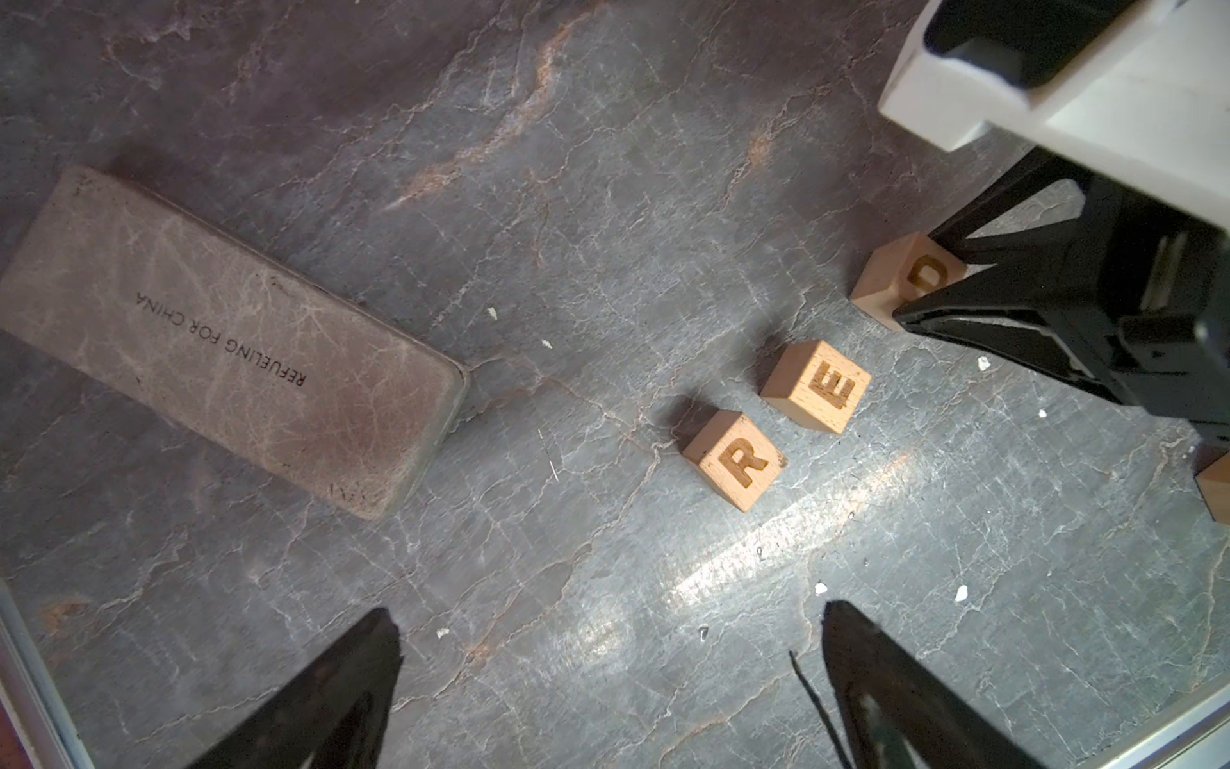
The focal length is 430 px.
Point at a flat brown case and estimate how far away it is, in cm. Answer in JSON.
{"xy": [226, 340], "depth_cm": 16.6}
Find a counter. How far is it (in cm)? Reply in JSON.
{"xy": [532, 199], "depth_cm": 21.2}
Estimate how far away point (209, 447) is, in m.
0.198
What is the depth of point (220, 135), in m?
0.199
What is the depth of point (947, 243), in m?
0.204
